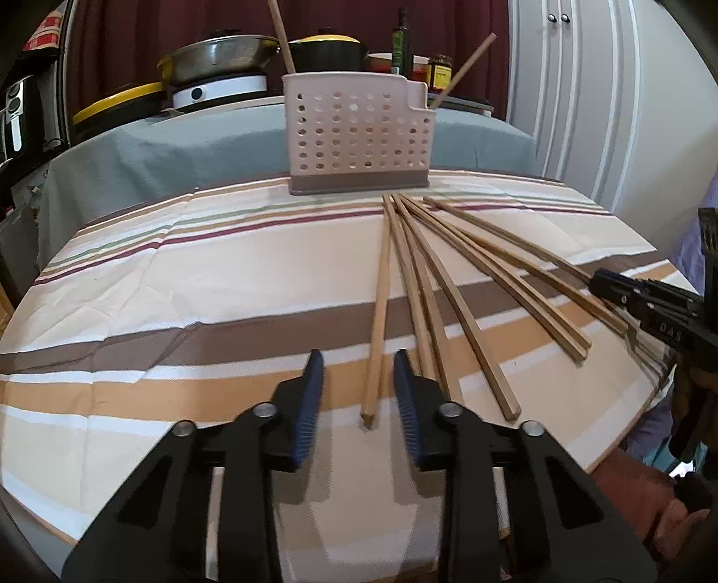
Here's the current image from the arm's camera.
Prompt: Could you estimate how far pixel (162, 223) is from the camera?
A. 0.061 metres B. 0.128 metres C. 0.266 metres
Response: C

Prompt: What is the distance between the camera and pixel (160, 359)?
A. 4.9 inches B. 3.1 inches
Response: A

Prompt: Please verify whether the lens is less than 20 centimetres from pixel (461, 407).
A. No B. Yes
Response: B

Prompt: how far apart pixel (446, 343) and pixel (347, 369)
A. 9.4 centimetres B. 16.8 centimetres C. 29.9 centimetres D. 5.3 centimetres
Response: D

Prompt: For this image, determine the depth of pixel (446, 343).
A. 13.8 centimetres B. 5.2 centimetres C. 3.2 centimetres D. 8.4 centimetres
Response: A

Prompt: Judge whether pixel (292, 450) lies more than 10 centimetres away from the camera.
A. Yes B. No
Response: B

